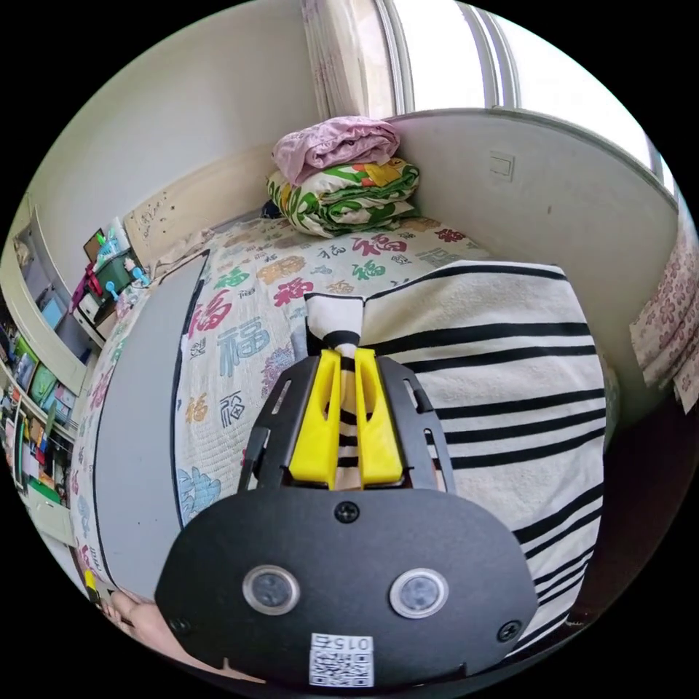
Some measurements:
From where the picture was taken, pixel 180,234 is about 153.8 cm away.
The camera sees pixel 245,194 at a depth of 168.3 cm.
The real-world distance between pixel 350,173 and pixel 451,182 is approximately 64.7 cm.
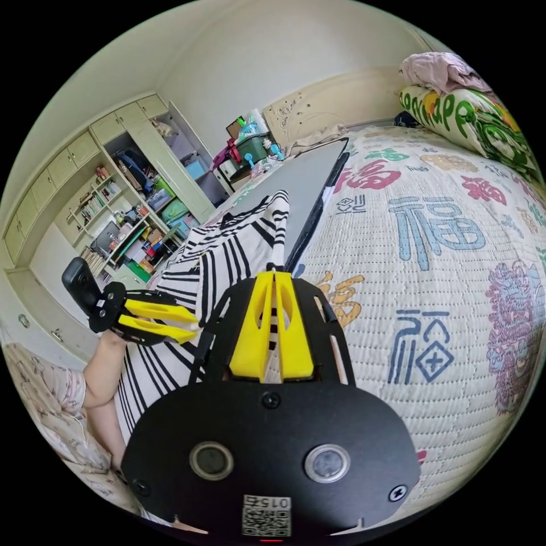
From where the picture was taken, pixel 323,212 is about 36.8 cm away.
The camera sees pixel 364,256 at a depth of 23.2 cm.
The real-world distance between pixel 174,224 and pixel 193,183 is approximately 95.9 cm.
